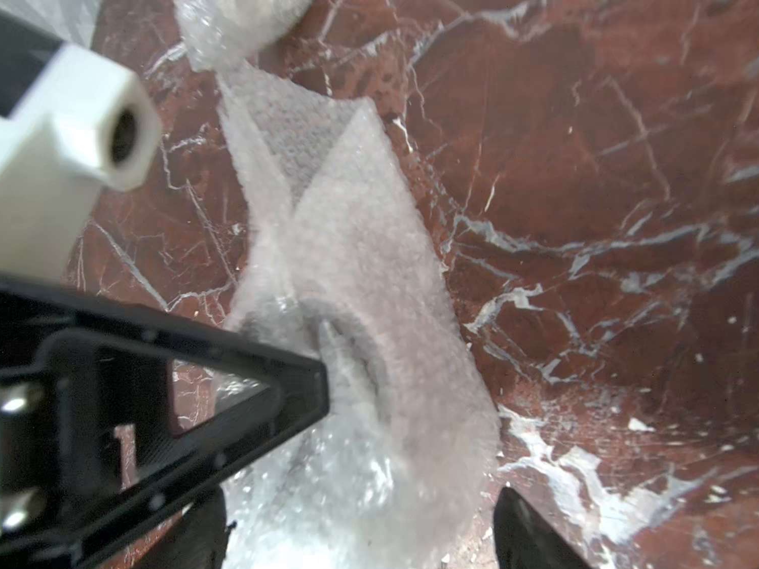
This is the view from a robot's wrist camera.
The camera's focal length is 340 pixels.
How much up-down offset separates the bubble wrap at 227,28 from the TCP's approach line in the tool frame?
[a] up: 144 millimetres [b] down: 144 millimetres
a
How far across, left or right, is the bubble wrap at 227,28 from the jaws?
[a] left: 93 millimetres [b] right: 93 millimetres
a
How far must you still advance to be level with the bubble wrap at 227,28?
[a] 116 millimetres [b] 231 millimetres [c] 58 millimetres
b
